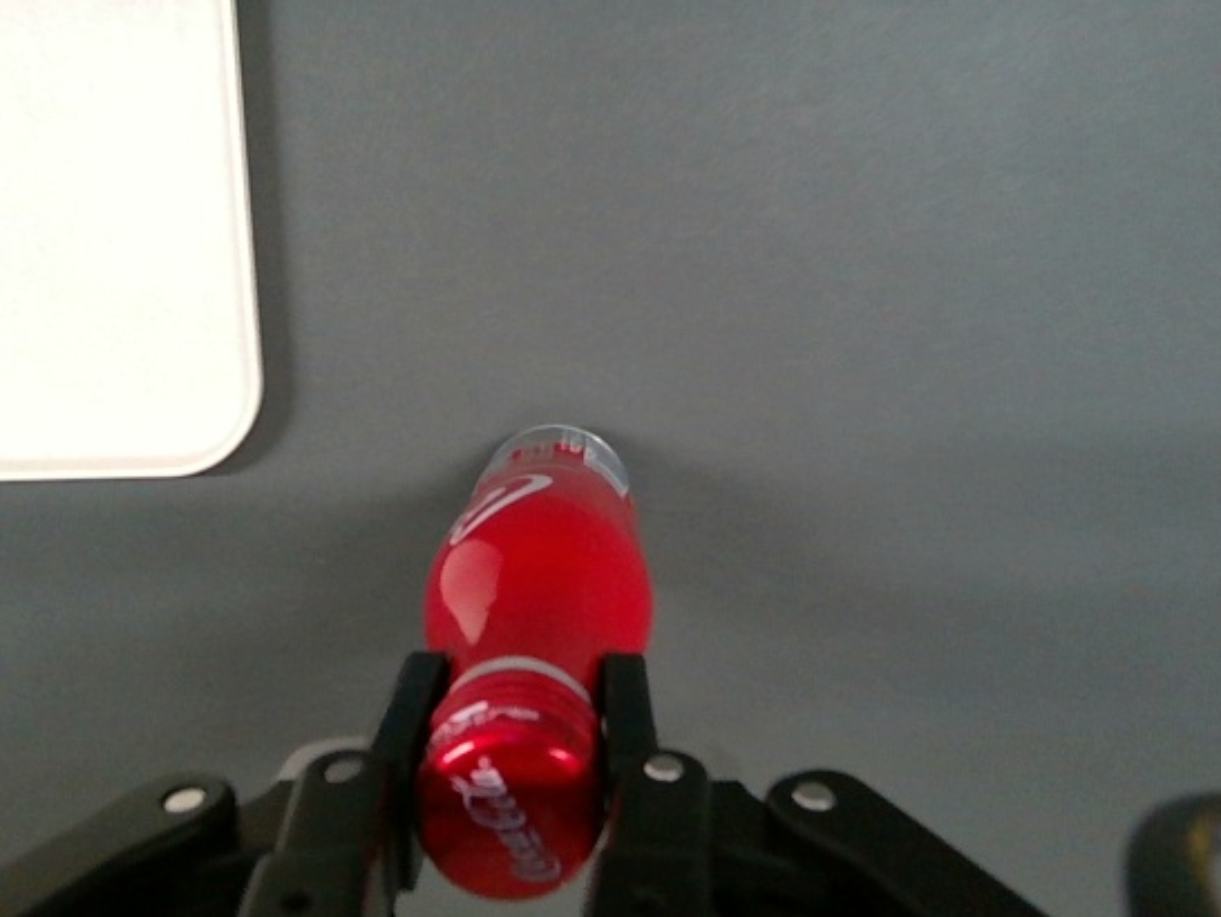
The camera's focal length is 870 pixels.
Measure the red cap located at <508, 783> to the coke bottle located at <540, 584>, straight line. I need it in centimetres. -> 5.2 cm
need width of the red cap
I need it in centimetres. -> 2.4 cm
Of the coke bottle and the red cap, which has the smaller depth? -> the red cap
